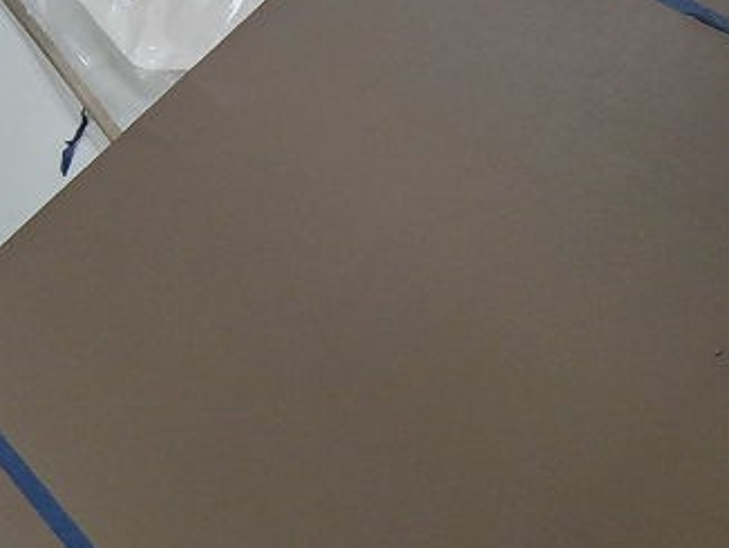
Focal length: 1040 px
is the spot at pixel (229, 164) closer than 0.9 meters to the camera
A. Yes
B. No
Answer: A. Yes
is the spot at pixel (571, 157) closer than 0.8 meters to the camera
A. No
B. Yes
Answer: B. Yes
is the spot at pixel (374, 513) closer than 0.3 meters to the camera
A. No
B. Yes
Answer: A. No
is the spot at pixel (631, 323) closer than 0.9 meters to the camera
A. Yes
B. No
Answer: A. Yes
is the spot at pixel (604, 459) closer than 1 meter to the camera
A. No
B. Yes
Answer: B. Yes
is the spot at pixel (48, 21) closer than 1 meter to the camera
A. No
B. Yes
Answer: B. Yes
